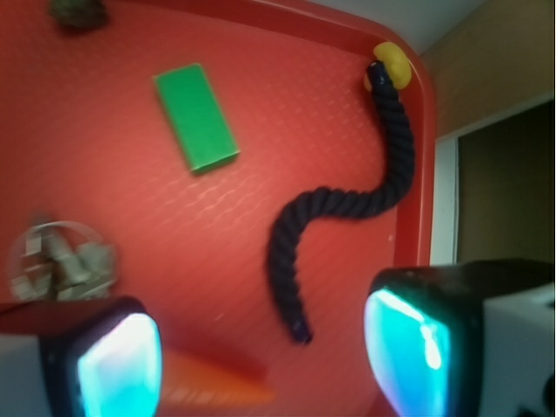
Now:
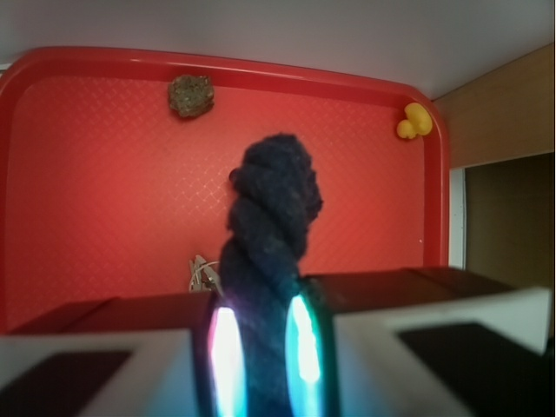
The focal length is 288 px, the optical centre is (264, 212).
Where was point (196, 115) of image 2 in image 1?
[83, 28]
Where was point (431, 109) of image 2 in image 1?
[411, 55]
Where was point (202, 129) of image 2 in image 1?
[90, 48]
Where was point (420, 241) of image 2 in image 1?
[391, 237]
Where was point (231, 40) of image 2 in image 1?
out of view
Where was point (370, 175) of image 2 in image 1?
[322, 136]
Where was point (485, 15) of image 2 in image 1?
out of view
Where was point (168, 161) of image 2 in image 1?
[35, 83]
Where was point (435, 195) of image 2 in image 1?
[414, 174]
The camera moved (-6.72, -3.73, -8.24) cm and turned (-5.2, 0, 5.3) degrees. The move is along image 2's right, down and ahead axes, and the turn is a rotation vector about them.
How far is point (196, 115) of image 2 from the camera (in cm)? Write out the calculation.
In image 1: (83, 28)
Lens distortion: too large to triangulate
Estimated depth ≈ 23.6 cm
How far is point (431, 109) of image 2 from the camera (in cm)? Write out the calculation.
In image 1: (411, 55)
Lens distortion: too large to triangulate
Estimated depth ≈ 26.7 cm
